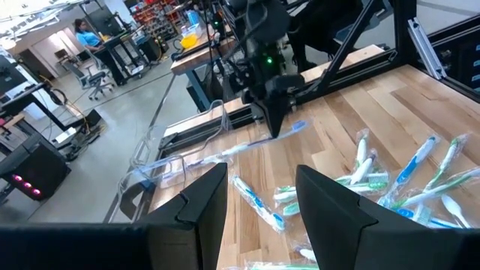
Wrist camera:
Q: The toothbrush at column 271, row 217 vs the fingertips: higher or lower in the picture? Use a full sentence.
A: The toothbrush at column 271, row 217 is lower in the picture.
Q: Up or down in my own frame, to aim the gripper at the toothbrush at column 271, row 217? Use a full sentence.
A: In gripper coordinates, pointing straight at the toothbrush at column 271, row 217 requires the gripper to move down.
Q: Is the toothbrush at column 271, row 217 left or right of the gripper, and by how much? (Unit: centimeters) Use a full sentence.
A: The left-right offset of the toothbrush at column 271, row 217 with respect to the end effector is 4.1 centimeters right.
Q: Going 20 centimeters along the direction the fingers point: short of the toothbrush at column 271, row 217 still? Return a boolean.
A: True
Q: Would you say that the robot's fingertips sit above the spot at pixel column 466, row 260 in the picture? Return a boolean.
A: True.
